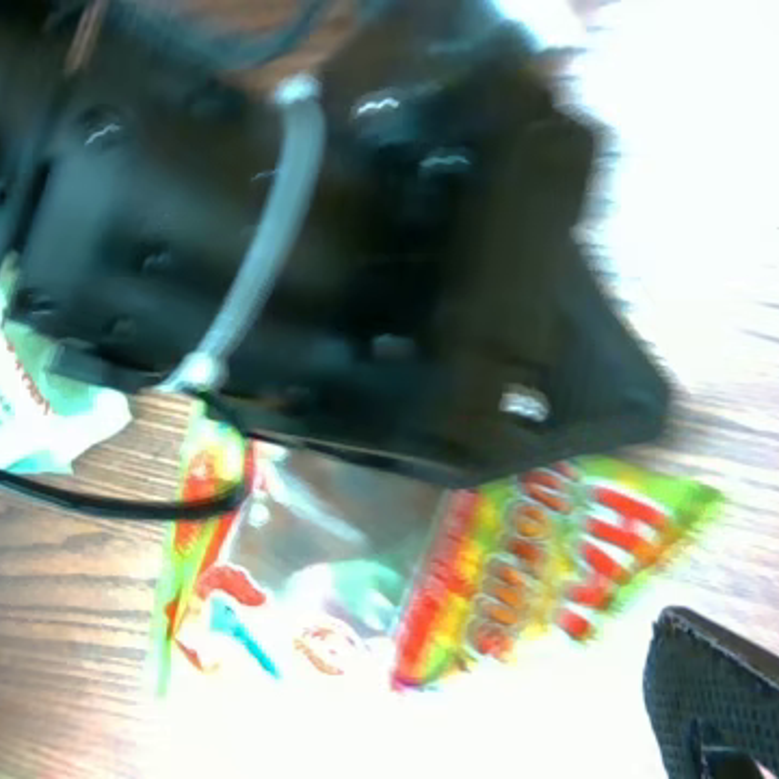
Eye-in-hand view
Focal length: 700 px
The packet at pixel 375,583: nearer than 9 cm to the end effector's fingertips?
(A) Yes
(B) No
(B) No
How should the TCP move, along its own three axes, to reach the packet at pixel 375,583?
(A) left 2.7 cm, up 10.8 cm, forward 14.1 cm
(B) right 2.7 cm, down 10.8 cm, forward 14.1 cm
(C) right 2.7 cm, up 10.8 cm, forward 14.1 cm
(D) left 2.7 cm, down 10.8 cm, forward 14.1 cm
(B) right 2.7 cm, down 10.8 cm, forward 14.1 cm
